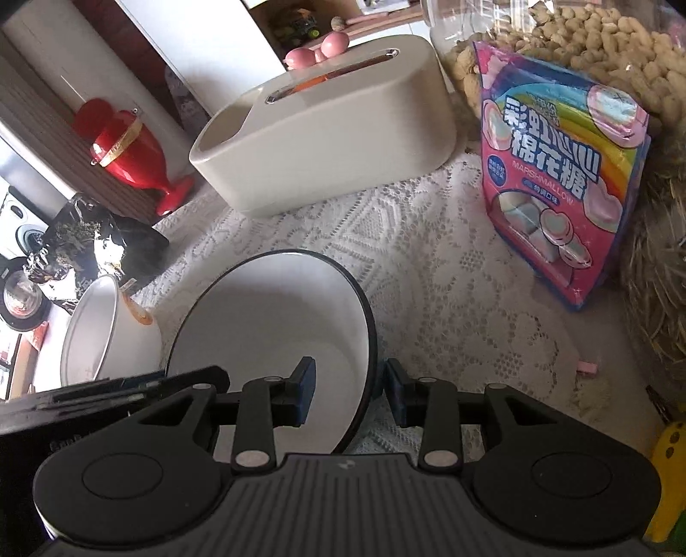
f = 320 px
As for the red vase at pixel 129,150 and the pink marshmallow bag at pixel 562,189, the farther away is the red vase.
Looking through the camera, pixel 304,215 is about 30 cm away.
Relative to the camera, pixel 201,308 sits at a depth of 16 cm.
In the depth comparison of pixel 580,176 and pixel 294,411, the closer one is pixel 294,411.
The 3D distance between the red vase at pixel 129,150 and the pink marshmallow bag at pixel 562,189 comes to 143 cm.
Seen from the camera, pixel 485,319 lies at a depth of 19 cm.
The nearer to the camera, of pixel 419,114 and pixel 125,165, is pixel 419,114.
